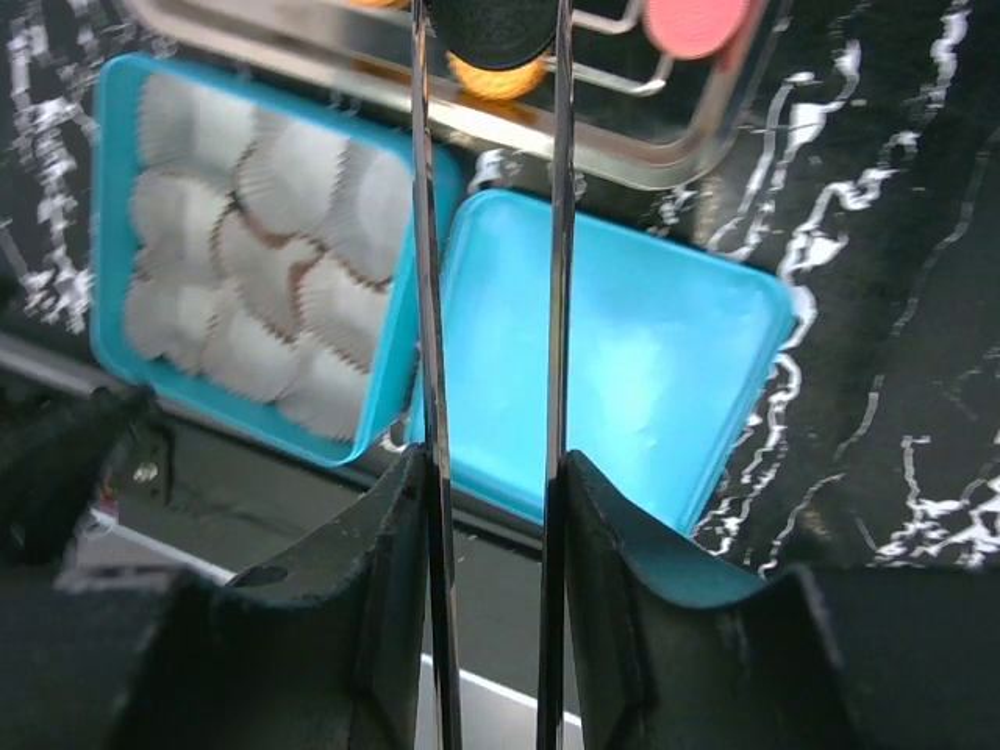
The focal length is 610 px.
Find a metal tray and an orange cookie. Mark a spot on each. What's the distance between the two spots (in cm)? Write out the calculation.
Metal tray: pixel (658, 116), depth ≈ 30.3 cm
Orange cookie: pixel (488, 85), depth ≈ 30.7 cm
Difference in the image plane ≈ 8.7 cm
Depth difference = 30.7 - 30.3 = 0.4 cm
Straight-line distance = √(difference in the image plane² + depth difference²) = √(8.7² + 0.4²) = 8.7 cm
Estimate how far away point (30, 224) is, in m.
0.424
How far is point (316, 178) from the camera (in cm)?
34.3
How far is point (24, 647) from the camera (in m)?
0.032
